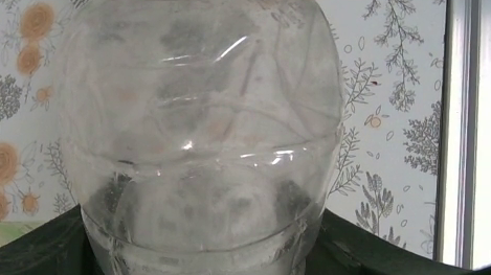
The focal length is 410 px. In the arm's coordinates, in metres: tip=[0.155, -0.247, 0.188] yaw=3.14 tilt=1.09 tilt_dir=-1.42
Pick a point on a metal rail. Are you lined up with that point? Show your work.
Metal rail: at (477, 71)
Going straight down, the gripper lands at: (273, 203)
Offset right in the image ≈ 0.152 m
Offset up in the image ≈ 0.093 m
Image right, in the arm's axes = (cos(yaw), sin(yaw)) = (cos(3.14), sin(3.14)) = (-1.000, 0.002)
Image up, in the arm's axes = (-sin(yaw), cos(yaw)) = (-0.002, -1.000)
Move = offset right × image right + offset up × image up = 0.152 × (-1.000, 0.002) + 0.093 × (-0.002, -1.000) = (-0.152, -0.093) m
Goal = tip + move = (0.155, -0.247) + (-0.152, -0.093) = (0.003, -0.340) m
Length of the move = √((-0.152)² + (-0.093)²) = 0.178 m
Lined up (within 0.02 m)? 0.178 ≥ 0.02, so no
